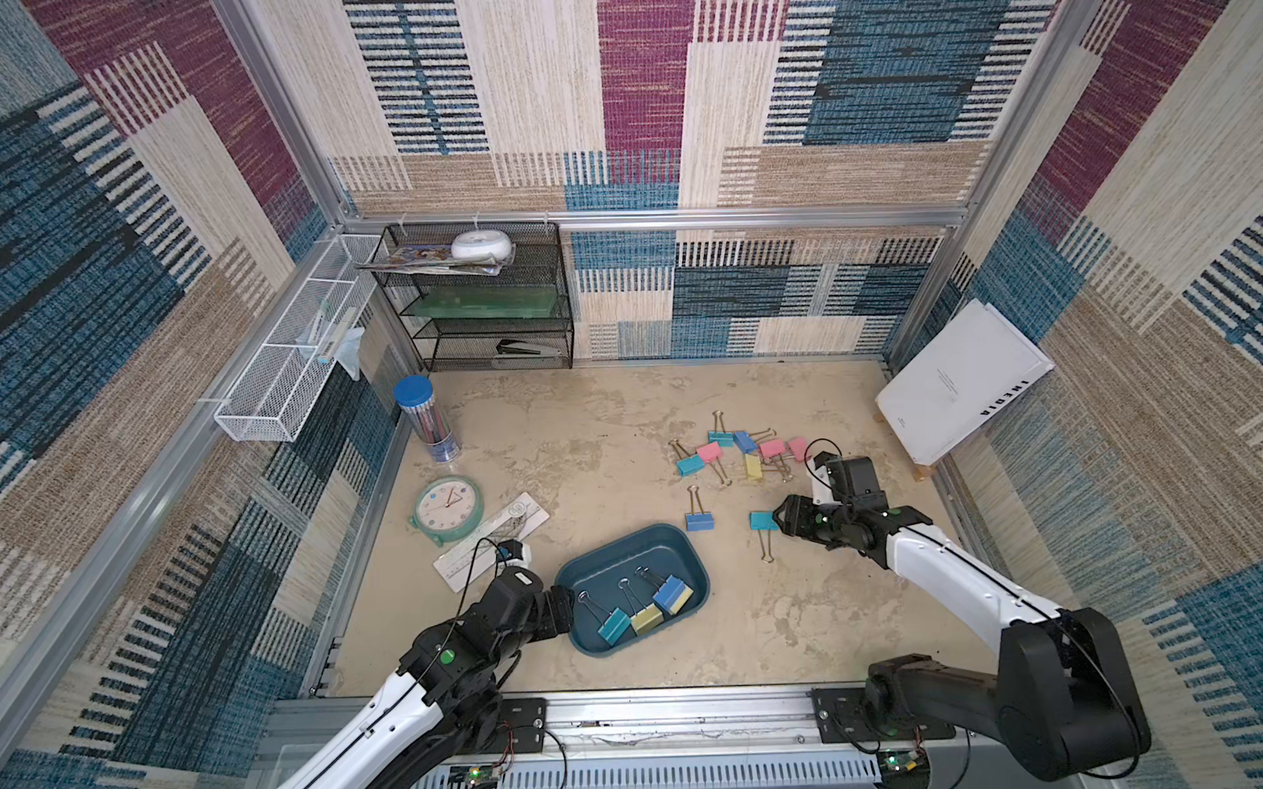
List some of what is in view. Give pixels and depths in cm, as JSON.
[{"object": "blue binder clip", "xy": [673, 596], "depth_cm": 82.8}, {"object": "teal binder clip", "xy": [619, 619], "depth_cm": 82.7}, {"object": "magazines on top shelf", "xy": [468, 254], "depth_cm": 88.4}, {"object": "black wire shelf rack", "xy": [479, 294], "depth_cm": 108.5}, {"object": "white round tape dispenser", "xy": [475, 244], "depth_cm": 91.2}, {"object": "blue lid pencil tube", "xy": [415, 395], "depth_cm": 91.4}]
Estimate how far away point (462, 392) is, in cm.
117.9
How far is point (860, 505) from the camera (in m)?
0.690
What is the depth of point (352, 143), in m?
0.849
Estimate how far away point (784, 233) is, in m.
1.016
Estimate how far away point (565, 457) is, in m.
1.058
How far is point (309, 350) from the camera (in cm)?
77.4
